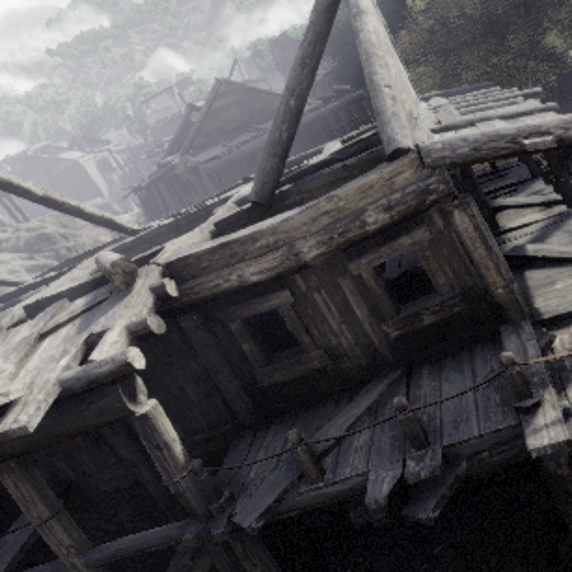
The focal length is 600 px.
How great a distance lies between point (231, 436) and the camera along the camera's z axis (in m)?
10.6

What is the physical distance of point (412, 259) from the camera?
14.4m

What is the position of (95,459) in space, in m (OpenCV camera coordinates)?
(-3.35, 3.22, 11.55)

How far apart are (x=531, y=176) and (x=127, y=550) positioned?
45.4 ft

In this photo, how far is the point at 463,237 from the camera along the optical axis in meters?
8.55

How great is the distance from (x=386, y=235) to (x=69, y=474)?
7502mm

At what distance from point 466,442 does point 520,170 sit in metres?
13.4

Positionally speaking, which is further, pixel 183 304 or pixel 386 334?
pixel 183 304

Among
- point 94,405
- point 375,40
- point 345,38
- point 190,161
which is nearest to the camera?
point 94,405

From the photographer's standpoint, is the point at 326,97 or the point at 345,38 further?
the point at 345,38

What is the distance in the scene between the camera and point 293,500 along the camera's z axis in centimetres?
805

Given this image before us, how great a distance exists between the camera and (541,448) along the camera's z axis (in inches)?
248

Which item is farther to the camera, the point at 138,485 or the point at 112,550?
the point at 138,485

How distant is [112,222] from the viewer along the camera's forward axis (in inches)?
726

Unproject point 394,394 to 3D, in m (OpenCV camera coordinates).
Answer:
(1.68, 1.67, 8.91)

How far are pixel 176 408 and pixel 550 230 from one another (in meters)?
8.27

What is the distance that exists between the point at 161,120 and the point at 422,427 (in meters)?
83.8

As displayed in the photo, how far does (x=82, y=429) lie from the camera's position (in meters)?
8.54

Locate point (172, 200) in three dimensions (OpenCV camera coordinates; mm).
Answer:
(-8041, -6246, 48343)

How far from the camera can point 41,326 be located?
9852mm

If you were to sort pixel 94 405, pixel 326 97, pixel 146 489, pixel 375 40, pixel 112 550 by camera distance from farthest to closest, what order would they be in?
pixel 326 97 → pixel 146 489 → pixel 375 40 → pixel 112 550 → pixel 94 405

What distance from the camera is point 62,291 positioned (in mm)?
13482

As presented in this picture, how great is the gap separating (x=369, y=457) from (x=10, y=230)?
35.0 meters
